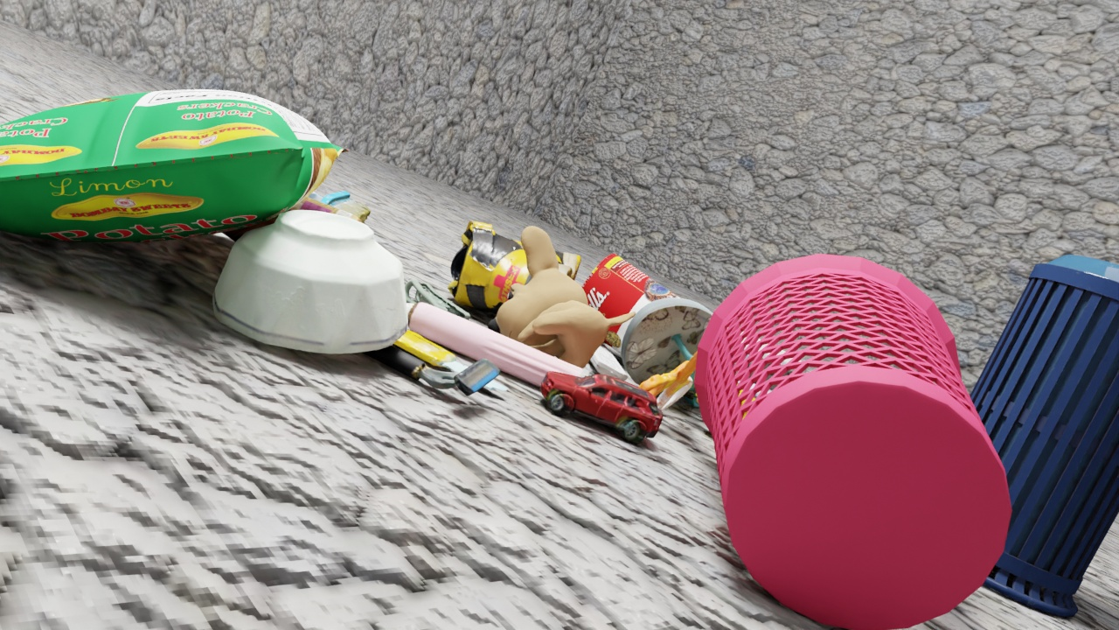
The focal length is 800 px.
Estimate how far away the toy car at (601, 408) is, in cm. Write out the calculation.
Edges: (543, 380), (660, 424)
Physical size parallel to the image plane ≈ 9.1 cm
Size in pixels = √((660 − 543)² + (424 − 380)²) = 125 px
Distance = focal length × physical size ÷ size in pixels = 800 × 9.1 ÷ 125 = 58.2 cm
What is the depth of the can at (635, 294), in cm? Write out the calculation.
Edges: (607, 343), (668, 288)
Physical size parallel to the image plane ≈ 8.7 cm
Size in pixels = √((668 − 607)² + (343 − 288)²) = 82 px
Distance = focal length × physical size ÷ size in pixels = 800 × 8.7 ÷ 82 = 84.9 cm
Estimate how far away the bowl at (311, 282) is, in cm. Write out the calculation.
Edges: (213, 294), (405, 294)
Physical size parallel to the image plane ≈ 11.7 cm
Size in pixels = 405 − 213 = 192 px
Distance = focal length × physical size ÷ size in pixels = 800 × 11.7 ÷ 192 = 48.8 cm
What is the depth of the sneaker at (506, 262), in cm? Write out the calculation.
Edges: (461, 240), (575, 279)
Physical size parallel to the image plane ≈ 12.8 cm
Size in pixels = √((575 − 461)² + (279 − 240)²) = 120 px
Distance = focal length × physical size ÷ size in pixels = 800 × 12.8 ÷ 120 = 85.3 cm
